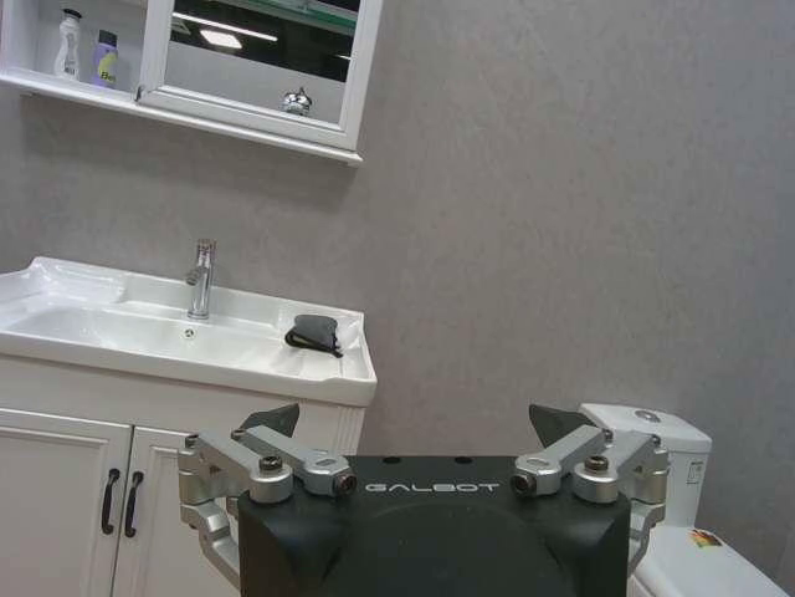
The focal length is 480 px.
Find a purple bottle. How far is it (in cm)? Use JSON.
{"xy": [106, 55], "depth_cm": 102.5}
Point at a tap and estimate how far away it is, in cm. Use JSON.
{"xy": [200, 276], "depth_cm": 110.1}
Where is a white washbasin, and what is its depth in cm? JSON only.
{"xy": [67, 311], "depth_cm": 100.4}
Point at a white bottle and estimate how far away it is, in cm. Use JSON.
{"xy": [67, 62], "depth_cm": 102.1}
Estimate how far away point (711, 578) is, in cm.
103.9
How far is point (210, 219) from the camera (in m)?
1.178
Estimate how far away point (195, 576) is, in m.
0.864
